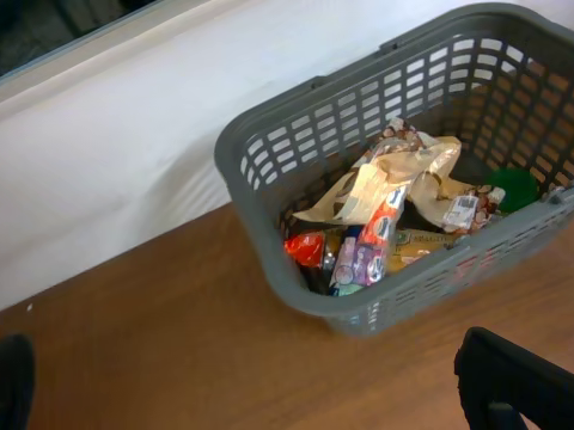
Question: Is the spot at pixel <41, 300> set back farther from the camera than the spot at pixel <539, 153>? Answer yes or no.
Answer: yes

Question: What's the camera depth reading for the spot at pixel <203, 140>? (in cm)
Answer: 65.8

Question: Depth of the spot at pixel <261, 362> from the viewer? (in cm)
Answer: 61.0

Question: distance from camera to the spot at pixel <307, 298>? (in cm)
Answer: 35.3

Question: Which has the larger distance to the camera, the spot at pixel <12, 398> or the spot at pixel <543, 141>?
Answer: spot at pixel <543, 141>

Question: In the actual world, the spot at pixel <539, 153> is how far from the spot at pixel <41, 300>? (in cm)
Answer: 92.0

